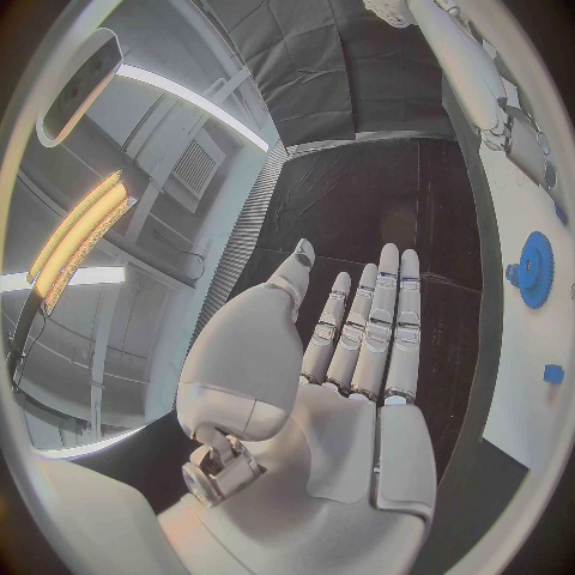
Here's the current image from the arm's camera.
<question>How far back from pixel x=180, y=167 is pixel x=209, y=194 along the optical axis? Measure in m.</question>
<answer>0.42 m</answer>
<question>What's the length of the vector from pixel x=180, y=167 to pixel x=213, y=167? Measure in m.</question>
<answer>0.51 m</answer>
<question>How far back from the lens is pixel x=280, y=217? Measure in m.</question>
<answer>1.21 m</answer>
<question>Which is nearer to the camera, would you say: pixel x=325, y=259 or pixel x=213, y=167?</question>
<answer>Pixel x=325, y=259</answer>
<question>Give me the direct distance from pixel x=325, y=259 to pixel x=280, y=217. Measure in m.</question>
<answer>0.52 m</answer>
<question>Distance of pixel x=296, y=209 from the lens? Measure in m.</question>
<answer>1.13 m</answer>
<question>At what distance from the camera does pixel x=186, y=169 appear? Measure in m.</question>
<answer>1.78 m</answer>
